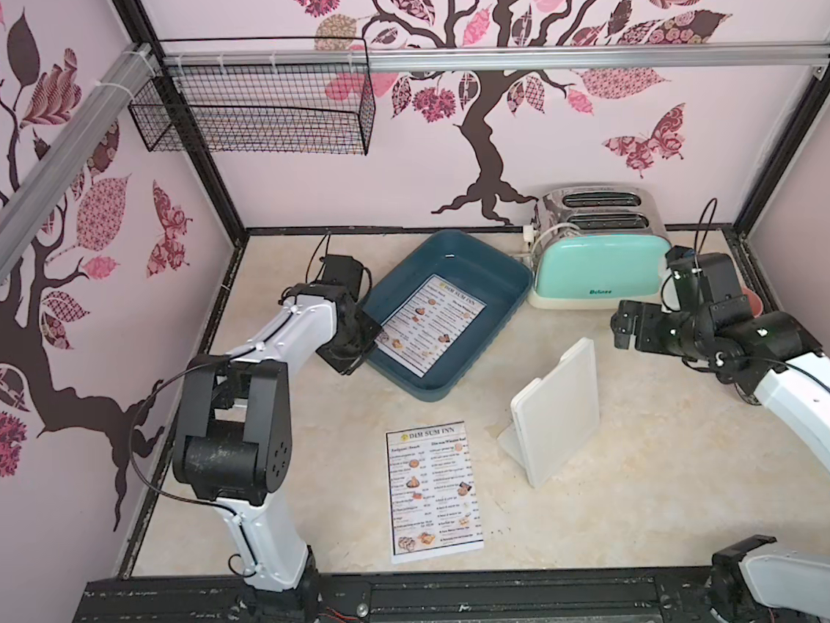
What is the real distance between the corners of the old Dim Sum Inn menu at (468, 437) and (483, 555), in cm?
18.1
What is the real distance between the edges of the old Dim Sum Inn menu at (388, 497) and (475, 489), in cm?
14.1
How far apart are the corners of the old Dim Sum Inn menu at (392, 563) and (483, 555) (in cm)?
13.7
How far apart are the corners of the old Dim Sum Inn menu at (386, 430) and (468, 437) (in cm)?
14.3
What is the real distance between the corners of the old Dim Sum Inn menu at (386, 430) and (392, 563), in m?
0.206
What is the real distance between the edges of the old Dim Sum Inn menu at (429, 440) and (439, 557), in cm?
18.0
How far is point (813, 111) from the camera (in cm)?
101.3
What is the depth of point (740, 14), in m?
0.926
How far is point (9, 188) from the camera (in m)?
0.653
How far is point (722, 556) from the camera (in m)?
0.677
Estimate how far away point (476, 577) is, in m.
0.784
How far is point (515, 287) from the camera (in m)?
1.107
